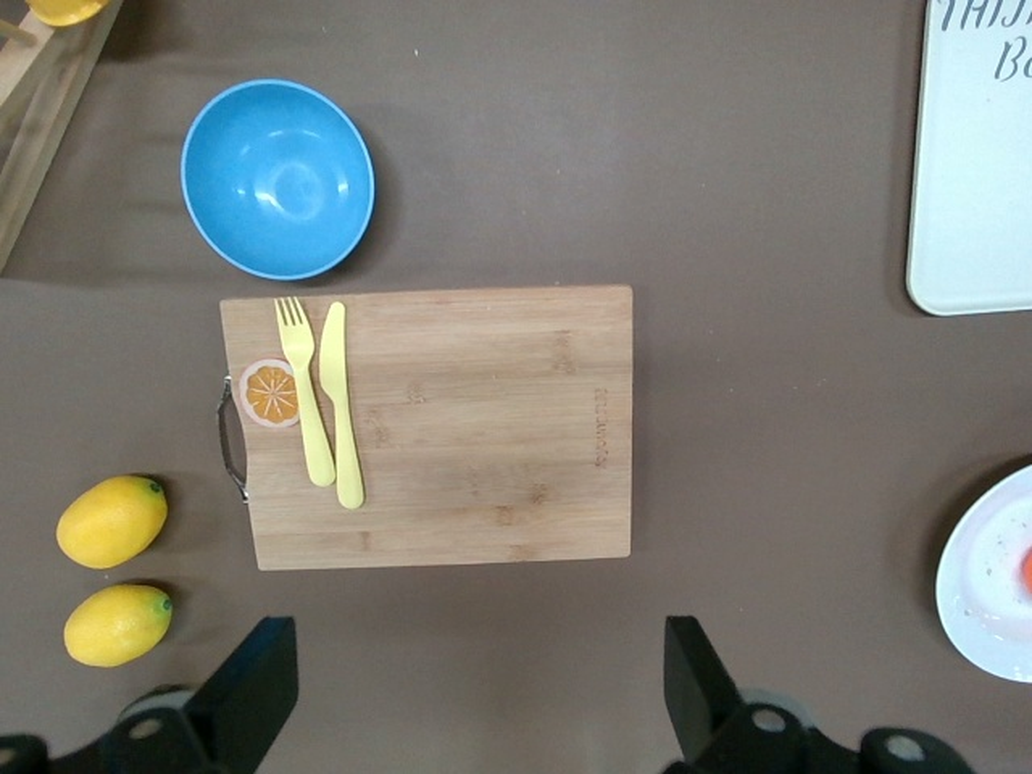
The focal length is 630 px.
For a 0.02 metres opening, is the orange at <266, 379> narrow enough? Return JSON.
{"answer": false}
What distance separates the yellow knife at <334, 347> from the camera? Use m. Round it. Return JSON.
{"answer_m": 0.50}
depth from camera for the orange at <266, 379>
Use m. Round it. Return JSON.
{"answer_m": 0.51}
